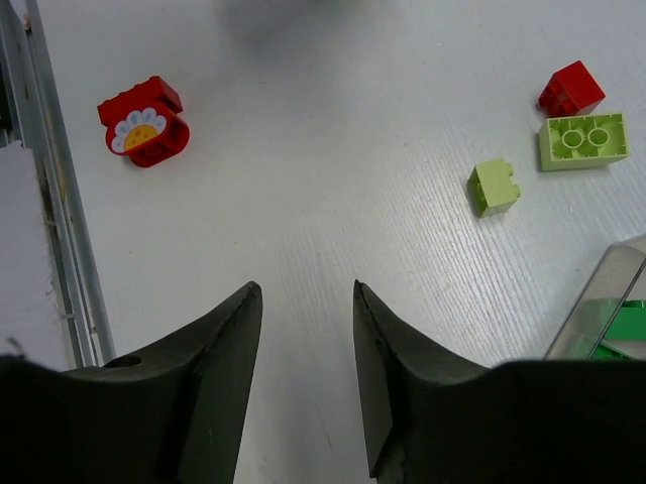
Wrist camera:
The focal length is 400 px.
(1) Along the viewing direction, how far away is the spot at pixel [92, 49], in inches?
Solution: 15.8 inches
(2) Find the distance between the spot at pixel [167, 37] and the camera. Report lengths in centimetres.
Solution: 38.2 centimetres
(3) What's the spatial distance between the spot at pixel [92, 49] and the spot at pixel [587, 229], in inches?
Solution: 18.9 inches
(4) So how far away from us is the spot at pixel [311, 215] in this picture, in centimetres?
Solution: 32.2 centimetres
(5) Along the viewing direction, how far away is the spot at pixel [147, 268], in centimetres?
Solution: 34.6 centimetres
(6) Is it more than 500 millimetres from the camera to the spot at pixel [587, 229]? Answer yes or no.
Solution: no
